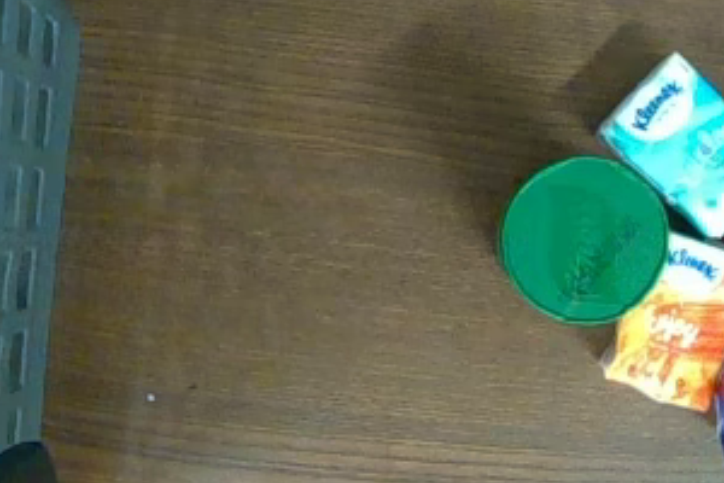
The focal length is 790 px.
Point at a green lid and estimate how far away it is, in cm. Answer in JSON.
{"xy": [582, 235], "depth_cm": 31.0}
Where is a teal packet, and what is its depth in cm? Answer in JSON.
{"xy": [674, 131], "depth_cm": 36.0}
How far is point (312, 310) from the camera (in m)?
0.40
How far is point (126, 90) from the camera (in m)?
0.40
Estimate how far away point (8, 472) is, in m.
0.09
